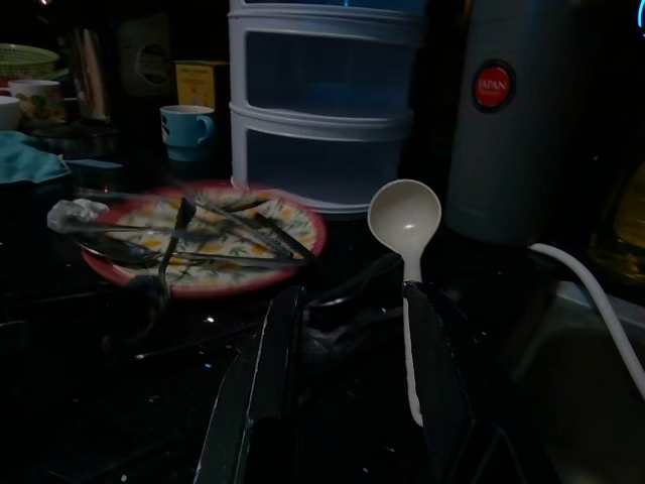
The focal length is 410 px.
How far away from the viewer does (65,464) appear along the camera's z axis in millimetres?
184

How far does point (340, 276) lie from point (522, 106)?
0.745ft

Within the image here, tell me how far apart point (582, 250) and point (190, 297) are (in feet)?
1.30

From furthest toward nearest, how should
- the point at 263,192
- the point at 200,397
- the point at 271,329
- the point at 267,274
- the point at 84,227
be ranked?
the point at 263,192 > the point at 84,227 > the point at 267,274 > the point at 200,397 > the point at 271,329

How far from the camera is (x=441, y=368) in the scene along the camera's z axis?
81 millimetres

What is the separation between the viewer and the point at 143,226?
39.3 cm

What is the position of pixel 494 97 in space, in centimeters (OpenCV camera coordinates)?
(15.9, -12.8, 37.8)

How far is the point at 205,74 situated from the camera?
2.177ft

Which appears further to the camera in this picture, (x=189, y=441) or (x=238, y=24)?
(x=238, y=24)

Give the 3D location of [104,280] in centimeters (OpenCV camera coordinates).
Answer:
(-17.6, 3.7, 32.0)

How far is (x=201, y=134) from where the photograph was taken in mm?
627

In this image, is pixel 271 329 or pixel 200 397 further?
pixel 200 397

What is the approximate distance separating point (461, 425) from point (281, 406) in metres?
0.03

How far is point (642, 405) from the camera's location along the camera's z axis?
34.7 centimetres

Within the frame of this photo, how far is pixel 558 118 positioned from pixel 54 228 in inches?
19.02

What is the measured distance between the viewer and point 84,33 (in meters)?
0.62

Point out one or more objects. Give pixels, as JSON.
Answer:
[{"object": "ladle handle", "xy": [408, 344]}]

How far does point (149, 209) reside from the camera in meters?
0.42
